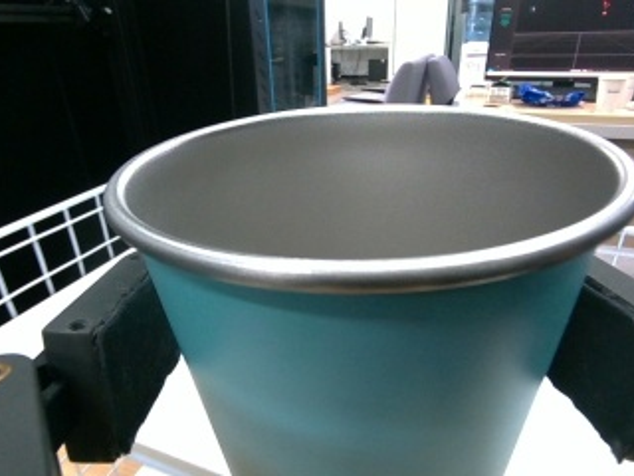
The surface at (266, 42) and the surface at (464, 32) differ in depth, and the closer of them is the surface at (266, 42).
The offset in depth of the surface at (553, 116) relative to the surface at (593, 381) is 1.21 m.
Along the camera's viewing axis, the surface at (16, 159) is 1.08 m out.
Weighing the surface at (411, 36) against the surface at (32, 102) for camera distance, the nearer is the surface at (32, 102).
Taking depth into account, the surface at (464, 32) and the surface at (16, 159) are 3.77 m apart.
